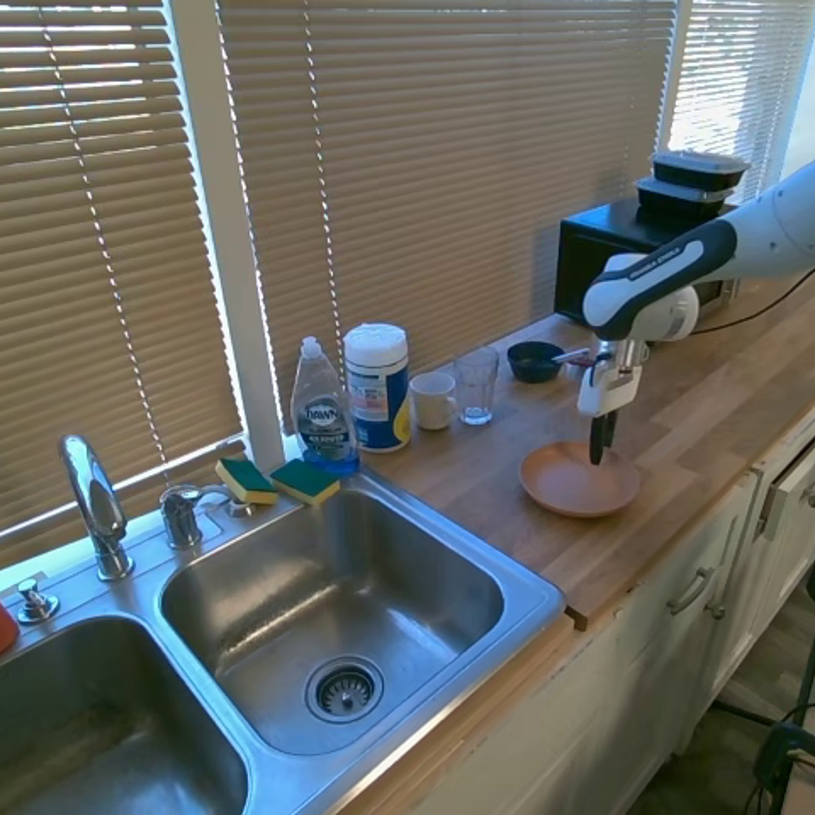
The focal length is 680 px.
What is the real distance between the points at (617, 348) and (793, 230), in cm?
35.1
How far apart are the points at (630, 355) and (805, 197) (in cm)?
38.1
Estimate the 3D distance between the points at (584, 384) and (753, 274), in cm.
30.4
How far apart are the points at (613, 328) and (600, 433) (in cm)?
23.3
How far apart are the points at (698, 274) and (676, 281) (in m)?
0.029
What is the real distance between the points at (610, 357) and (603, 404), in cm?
7.8
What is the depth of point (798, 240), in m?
0.775
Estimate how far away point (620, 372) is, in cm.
110.7
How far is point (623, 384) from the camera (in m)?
1.148
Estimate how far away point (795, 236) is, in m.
0.775
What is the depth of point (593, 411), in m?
1.063
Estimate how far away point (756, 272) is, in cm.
83.5
